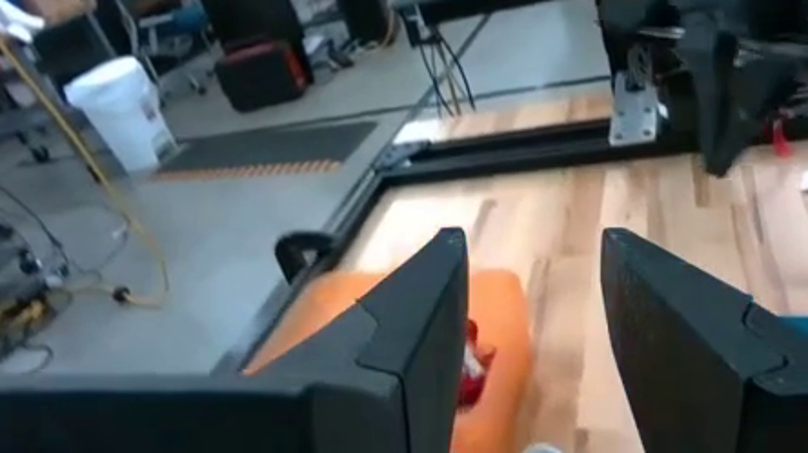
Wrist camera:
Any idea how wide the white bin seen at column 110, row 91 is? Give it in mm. The real width of the white bin seen at column 110, row 91 is roughly 420 millimetres.
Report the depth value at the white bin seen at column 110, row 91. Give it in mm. The distance from the camera to the white bin seen at column 110, row 91 is 3517 millimetres.
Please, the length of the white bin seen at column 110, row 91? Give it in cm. Physically, the white bin seen at column 110, row 91 is about 63.1 centimetres in length.
